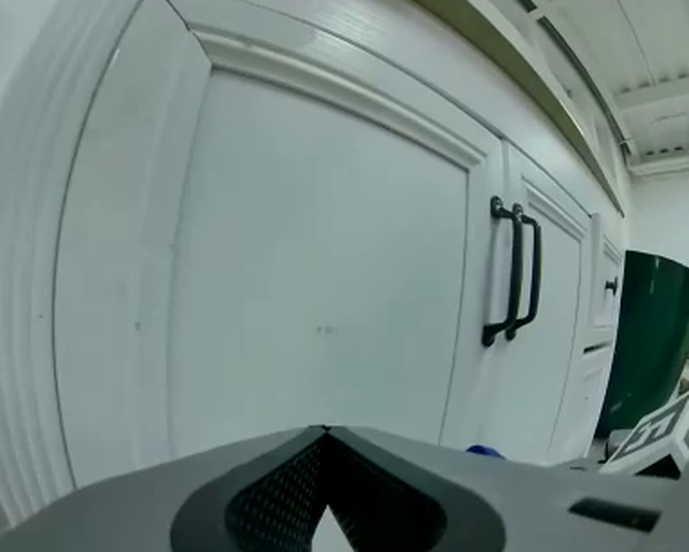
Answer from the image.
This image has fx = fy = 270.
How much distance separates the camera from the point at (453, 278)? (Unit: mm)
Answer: 192 mm or so.
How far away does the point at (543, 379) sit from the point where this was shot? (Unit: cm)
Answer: The camera is 28 cm from the point at (543, 379).
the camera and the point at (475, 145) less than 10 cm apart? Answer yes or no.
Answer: No
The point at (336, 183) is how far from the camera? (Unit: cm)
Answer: It's 15 cm away.
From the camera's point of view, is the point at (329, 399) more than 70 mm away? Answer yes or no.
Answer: Yes
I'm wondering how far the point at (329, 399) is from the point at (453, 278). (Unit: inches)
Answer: approx 5 in
